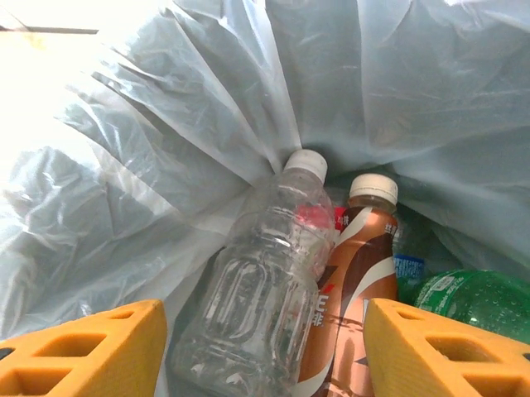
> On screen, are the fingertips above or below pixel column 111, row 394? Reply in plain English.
The fingertips appear above pixel column 111, row 394 in the image.
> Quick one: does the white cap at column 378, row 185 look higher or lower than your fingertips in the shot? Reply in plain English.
In the shot, the white cap at column 378, row 185 appears higher than the fingertips.
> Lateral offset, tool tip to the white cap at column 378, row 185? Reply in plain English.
7.6 cm to the right to line up with the white cap at column 378, row 185.
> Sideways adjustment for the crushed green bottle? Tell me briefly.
Just about 9.8 cm to the right.
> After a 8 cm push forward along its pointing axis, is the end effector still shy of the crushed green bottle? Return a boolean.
False
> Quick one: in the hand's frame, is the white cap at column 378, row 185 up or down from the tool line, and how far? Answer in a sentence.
In the tool frame, the vertical correction needed to align with the white cap at column 378, row 185 is 2.1 cm down.
